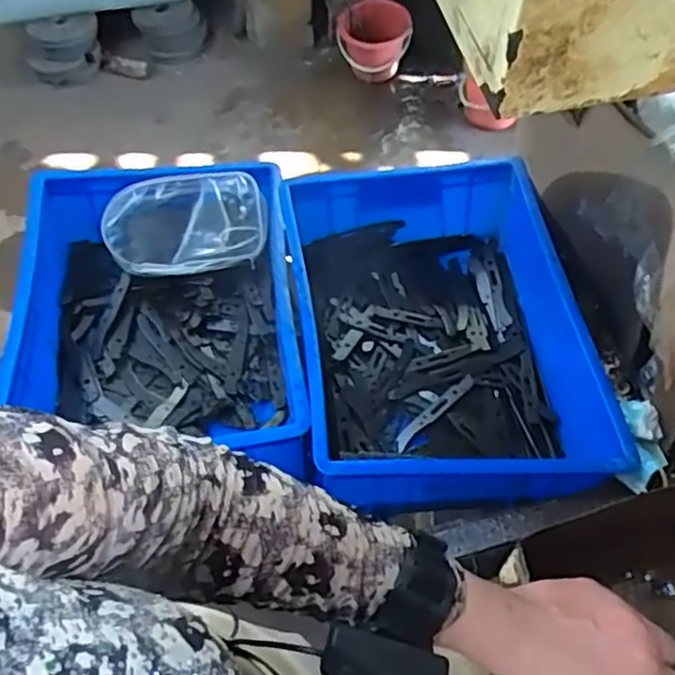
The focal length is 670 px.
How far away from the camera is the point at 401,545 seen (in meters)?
0.41

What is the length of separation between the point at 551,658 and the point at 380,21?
6.443 ft

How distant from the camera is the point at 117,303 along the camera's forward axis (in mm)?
835

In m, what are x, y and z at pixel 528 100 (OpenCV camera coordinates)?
(0.133, -0.164, 0.464)

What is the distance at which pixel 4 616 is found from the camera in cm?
23.4

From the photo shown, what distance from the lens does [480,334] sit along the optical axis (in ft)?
2.66

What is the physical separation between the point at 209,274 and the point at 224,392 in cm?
15.9

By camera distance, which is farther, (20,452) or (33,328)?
(33,328)

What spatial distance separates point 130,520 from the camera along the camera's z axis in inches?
12.69

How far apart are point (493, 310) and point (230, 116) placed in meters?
1.41

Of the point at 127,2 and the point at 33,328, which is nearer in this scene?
the point at 33,328

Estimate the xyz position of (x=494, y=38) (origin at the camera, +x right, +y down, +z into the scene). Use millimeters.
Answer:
(107, -204, 456)

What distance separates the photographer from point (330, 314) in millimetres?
829

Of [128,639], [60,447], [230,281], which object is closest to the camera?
[128,639]

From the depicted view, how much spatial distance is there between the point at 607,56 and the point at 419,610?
0.38 m

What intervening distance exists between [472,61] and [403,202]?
35.7cm

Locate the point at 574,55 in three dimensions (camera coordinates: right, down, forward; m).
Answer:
(0.156, -0.186, 0.442)

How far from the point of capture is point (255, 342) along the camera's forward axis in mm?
826

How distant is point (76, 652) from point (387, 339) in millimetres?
602

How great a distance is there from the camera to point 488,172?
827 millimetres

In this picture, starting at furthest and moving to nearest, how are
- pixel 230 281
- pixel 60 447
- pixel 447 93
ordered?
pixel 447 93, pixel 230 281, pixel 60 447

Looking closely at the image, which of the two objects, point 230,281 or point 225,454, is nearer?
point 225,454

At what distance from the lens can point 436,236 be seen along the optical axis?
90.2 centimetres
